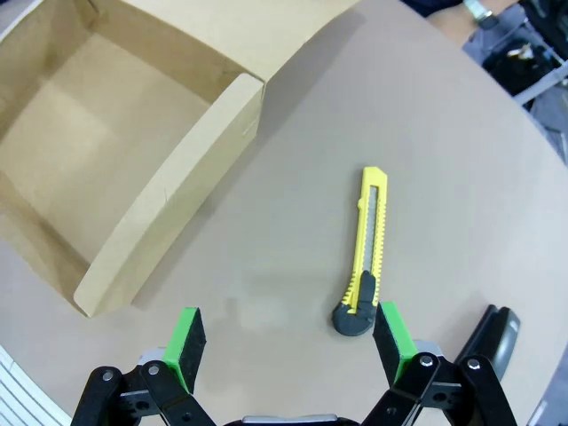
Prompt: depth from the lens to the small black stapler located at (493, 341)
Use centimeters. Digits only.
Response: 24.4

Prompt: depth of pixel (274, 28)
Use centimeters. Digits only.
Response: 20.2

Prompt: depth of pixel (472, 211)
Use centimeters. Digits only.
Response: 29.5

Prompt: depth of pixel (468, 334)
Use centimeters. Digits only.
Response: 27.5

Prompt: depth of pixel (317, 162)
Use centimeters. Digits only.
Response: 27.7

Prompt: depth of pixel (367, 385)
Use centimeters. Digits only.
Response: 25.4

